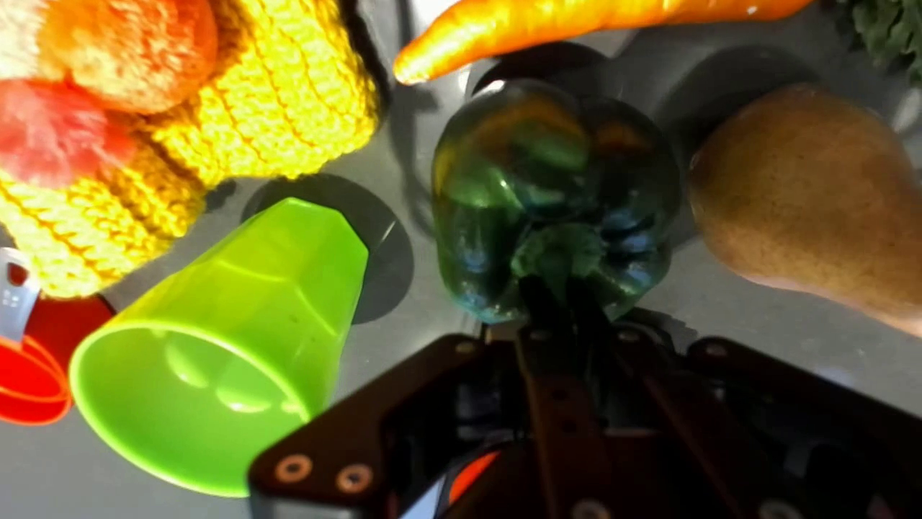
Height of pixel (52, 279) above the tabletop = 6.5 cm
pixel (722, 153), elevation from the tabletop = 4.1 cm
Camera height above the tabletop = 22.5 cm
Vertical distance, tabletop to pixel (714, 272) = 0.0 cm
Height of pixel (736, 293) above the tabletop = 0.0 cm
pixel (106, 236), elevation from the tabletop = 5.9 cm
